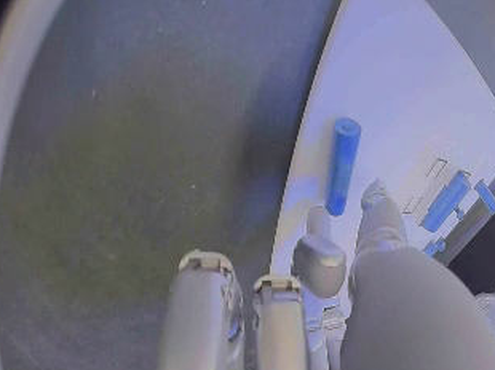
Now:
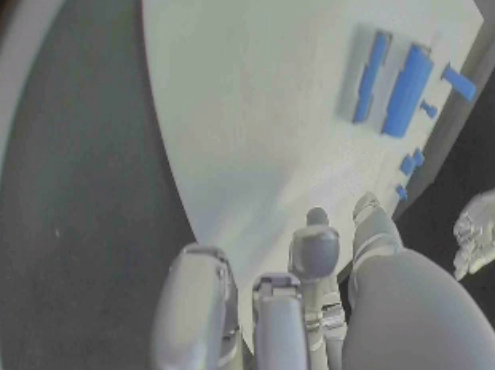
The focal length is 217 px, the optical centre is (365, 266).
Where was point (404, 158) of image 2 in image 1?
[429, 243]
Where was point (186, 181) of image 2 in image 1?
[293, 206]
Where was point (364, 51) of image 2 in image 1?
[425, 165]
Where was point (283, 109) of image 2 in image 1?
[365, 187]
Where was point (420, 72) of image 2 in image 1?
[459, 189]
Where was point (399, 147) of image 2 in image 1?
[429, 237]
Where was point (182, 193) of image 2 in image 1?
[287, 212]
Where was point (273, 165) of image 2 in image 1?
[344, 220]
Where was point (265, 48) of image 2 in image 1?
[372, 148]
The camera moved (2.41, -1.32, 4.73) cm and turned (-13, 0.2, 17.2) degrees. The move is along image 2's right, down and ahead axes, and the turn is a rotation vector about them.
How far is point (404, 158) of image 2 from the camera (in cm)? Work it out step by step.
Same point in image 1: (429, 243)
Lens distortion: too large to triangulate
Depth ≈ 30.6 cm
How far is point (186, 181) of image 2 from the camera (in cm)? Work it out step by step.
Same point in image 1: (293, 206)
Lens distortion: too large to triangulate
Depth ≈ 7.7 cm
